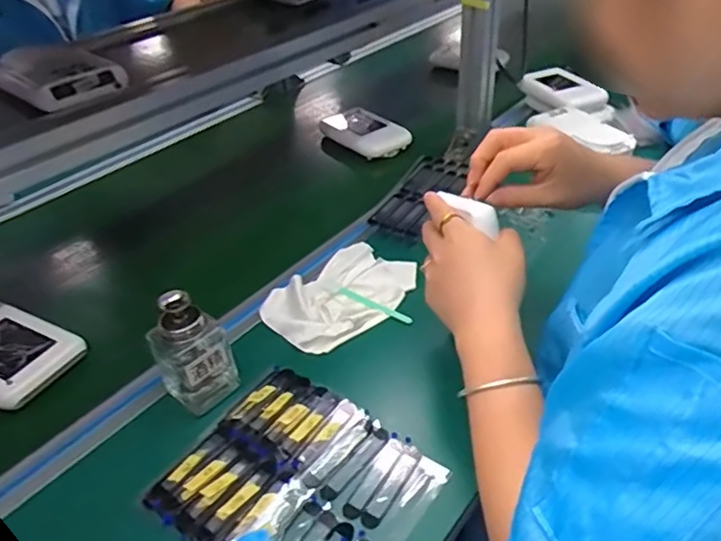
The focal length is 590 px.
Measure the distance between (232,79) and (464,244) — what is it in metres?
0.345

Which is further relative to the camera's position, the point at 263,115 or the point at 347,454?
the point at 263,115

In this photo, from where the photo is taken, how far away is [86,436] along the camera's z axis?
1.747 feet

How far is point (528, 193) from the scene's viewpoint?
50.3 cm

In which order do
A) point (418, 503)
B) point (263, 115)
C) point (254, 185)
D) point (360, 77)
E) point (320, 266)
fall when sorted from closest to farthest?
1. point (418, 503)
2. point (320, 266)
3. point (254, 185)
4. point (263, 115)
5. point (360, 77)

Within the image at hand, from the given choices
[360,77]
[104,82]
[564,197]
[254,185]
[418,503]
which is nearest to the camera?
[418,503]

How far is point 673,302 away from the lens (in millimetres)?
259

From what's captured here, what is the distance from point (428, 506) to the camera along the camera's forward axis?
45.4 cm

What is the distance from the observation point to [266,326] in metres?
0.630

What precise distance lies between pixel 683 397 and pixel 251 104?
96.7cm

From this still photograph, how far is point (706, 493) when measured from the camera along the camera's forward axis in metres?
0.243

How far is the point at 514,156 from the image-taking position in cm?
49.1

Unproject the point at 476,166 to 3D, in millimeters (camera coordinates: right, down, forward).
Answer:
(101, -90, 506)

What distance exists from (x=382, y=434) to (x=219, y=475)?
0.137 m

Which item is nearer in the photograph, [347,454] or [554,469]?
[554,469]

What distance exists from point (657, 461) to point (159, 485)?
0.383 m

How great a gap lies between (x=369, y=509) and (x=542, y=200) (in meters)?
0.295

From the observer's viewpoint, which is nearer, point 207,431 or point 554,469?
point 554,469

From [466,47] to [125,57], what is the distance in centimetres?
45.9

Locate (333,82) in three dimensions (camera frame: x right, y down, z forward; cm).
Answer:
(-5.9, -42.2, 132.4)

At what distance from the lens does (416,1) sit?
2.772 ft

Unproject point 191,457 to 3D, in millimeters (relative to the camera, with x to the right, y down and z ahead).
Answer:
(-140, 155, 497)

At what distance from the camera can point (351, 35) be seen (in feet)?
2.596
